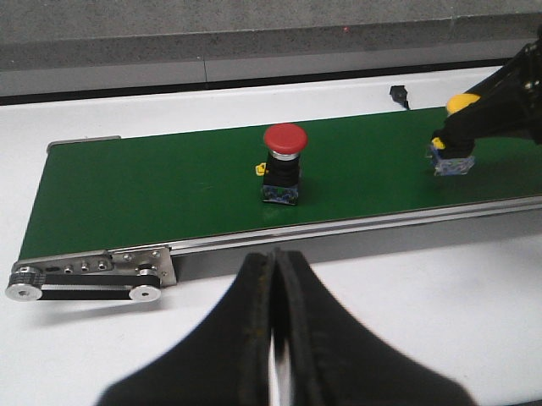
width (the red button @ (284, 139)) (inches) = 1.4
